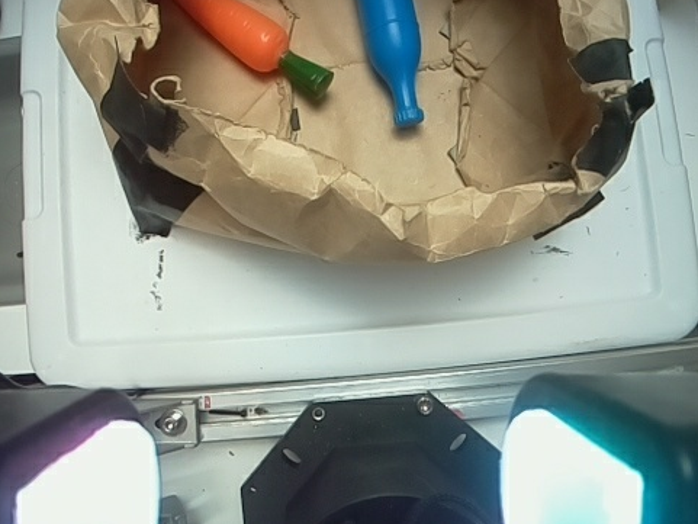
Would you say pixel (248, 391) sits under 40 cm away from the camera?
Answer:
Yes
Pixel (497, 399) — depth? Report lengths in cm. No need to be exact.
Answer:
31 cm
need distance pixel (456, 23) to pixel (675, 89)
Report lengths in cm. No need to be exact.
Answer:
16 cm
